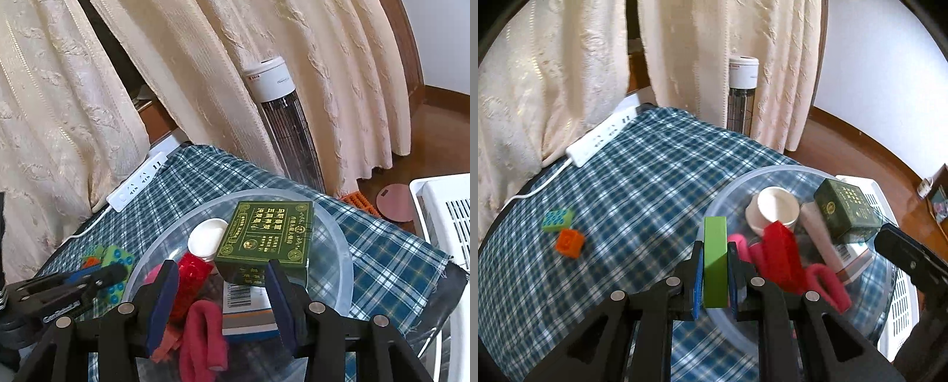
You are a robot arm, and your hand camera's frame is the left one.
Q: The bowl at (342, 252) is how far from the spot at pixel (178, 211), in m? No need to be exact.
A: 0.27
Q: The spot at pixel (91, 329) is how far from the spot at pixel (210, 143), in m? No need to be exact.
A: 0.61
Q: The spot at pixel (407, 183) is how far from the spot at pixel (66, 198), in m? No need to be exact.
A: 1.50
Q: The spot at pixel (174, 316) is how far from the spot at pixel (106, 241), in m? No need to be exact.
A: 0.32
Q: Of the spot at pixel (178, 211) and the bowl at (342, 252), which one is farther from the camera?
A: spot at pixel (178, 211)
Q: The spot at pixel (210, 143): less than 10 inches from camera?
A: no
